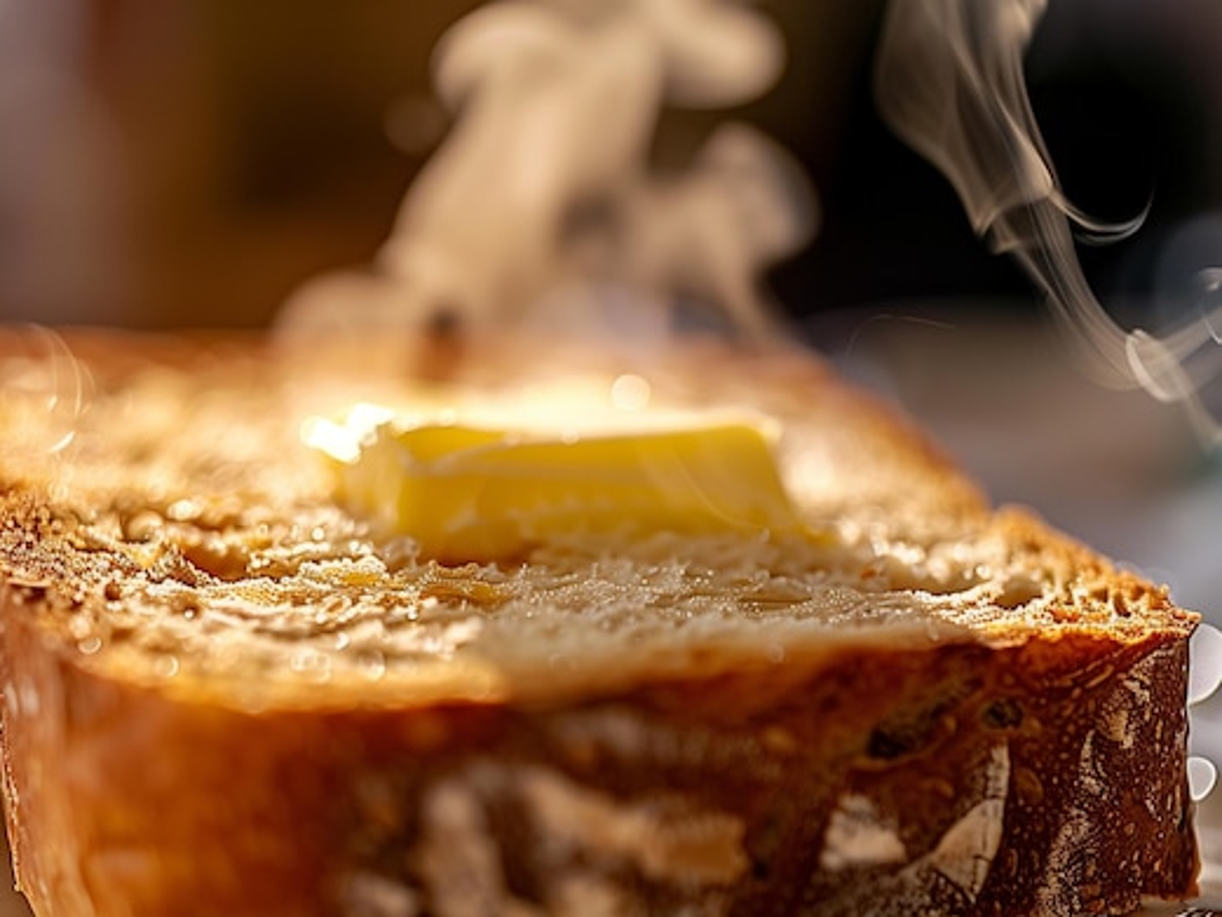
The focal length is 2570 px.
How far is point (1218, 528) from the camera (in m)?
0.294
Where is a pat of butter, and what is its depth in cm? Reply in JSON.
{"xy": [554, 479], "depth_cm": 21.9}
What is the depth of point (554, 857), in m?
0.177
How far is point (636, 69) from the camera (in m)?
0.282
